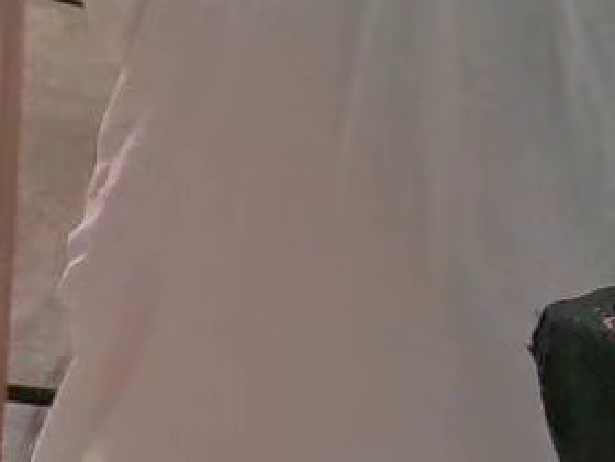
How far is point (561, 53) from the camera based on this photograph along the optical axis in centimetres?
24.3

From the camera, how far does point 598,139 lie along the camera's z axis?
0.776ft

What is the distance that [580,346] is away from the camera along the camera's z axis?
9.8cm

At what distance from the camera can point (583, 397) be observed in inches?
3.78
